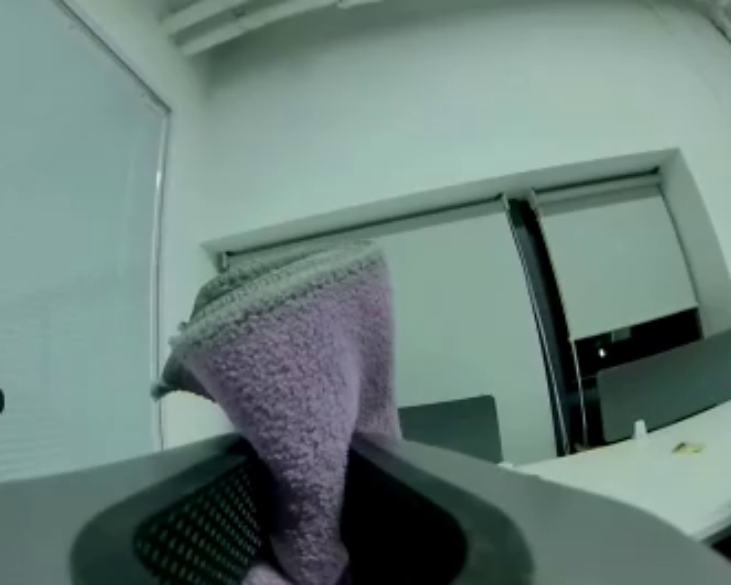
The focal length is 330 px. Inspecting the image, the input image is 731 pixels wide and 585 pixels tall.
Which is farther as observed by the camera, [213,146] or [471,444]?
[213,146]

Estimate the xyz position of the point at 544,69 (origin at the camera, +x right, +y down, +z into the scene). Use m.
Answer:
(0.899, -1.049, 1.368)

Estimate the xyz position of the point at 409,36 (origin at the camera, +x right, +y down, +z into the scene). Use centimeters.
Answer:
(27.6, -134.1, 151.0)

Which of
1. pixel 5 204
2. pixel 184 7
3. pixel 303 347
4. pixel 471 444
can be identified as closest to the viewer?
pixel 303 347

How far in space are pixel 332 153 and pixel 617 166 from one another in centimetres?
129.7

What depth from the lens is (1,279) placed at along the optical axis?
0.535 m

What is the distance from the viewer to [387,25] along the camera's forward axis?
1.546 meters

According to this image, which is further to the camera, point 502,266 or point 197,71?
point 197,71

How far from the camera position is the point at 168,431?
1022mm

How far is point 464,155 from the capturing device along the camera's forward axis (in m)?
1.326

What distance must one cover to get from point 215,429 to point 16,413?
0.825 m

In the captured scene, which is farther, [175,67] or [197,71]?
[197,71]

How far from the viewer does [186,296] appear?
4.160ft

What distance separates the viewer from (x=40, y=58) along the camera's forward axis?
23.70 inches

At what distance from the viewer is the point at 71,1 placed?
63.9 centimetres

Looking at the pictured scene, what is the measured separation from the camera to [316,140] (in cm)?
144.2

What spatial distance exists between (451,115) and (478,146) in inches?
7.73

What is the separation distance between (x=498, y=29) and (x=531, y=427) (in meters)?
1.889

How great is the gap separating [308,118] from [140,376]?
4.423 ft

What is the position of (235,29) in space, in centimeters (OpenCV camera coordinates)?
(-62.2, -134.5, 133.6)

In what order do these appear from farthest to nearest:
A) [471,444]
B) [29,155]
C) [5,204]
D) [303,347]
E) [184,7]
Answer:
1. [184,7]
2. [471,444]
3. [29,155]
4. [5,204]
5. [303,347]

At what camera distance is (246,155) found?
1.487m

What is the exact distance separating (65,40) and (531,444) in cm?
226.2
